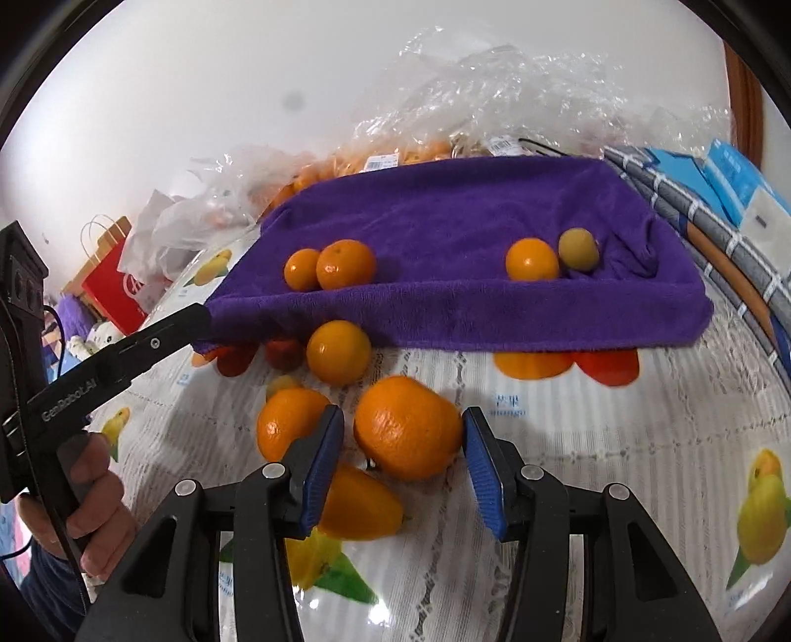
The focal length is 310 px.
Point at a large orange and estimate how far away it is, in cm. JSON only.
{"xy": [408, 428], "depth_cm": 10.2}
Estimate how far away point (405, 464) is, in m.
0.101
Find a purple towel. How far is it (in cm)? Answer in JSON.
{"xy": [440, 226], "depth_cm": 24.5}
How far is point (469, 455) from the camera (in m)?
0.102
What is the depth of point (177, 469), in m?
0.148
